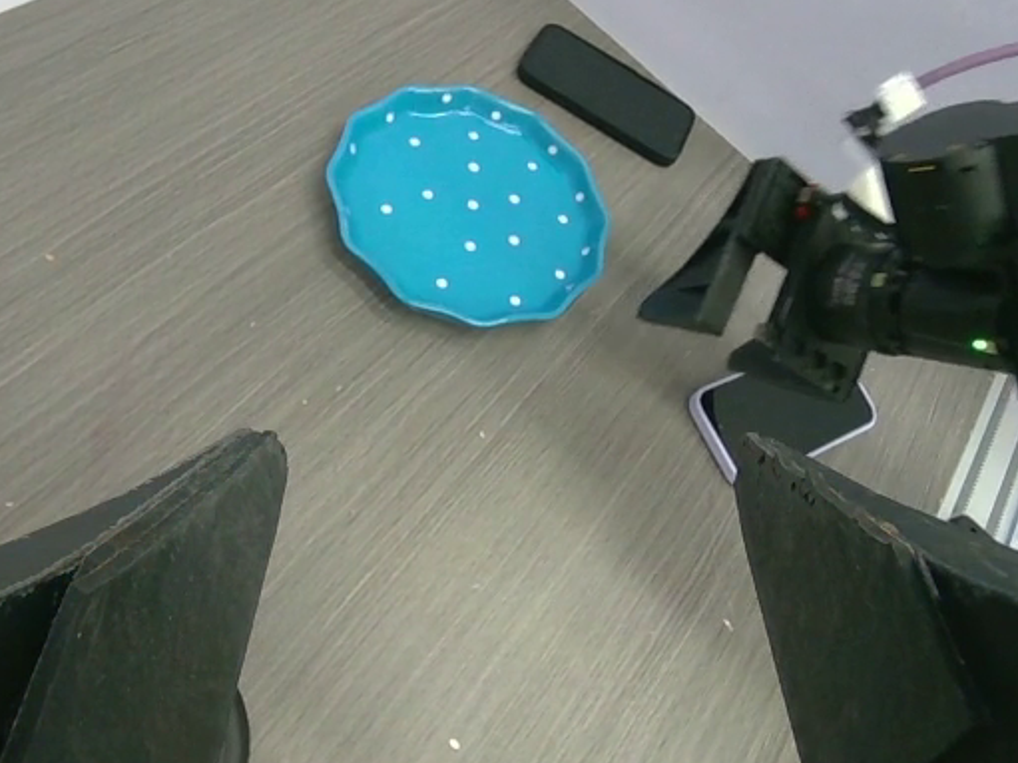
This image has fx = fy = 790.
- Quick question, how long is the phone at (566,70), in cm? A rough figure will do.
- 15cm
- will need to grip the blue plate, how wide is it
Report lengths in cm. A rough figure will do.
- 19cm
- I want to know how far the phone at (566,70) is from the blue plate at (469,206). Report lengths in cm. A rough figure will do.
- 17cm
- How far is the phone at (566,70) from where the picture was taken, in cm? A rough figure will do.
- 64cm
